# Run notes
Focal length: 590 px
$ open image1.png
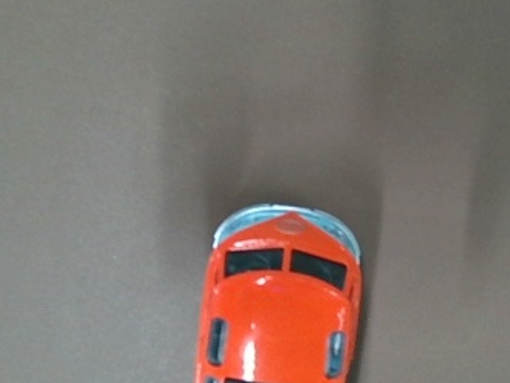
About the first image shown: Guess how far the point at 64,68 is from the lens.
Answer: Around 21.3 cm.
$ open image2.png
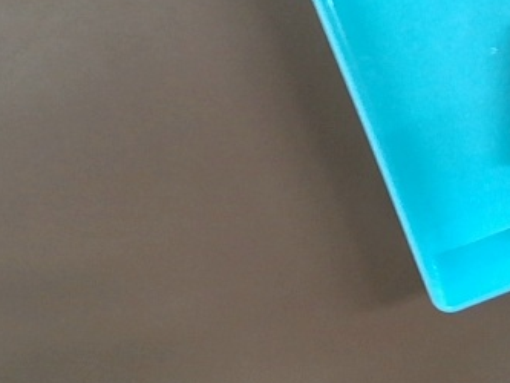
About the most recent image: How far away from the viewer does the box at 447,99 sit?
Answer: Its depth is about 49.5 cm.
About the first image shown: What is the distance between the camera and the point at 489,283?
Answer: Roughly 21.3 cm.
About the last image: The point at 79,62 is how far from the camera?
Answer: Its depth is about 53.1 cm.
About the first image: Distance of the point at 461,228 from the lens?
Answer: It's about 21.1 cm away.
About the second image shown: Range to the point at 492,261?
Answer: I'd estimate 46.4 cm.
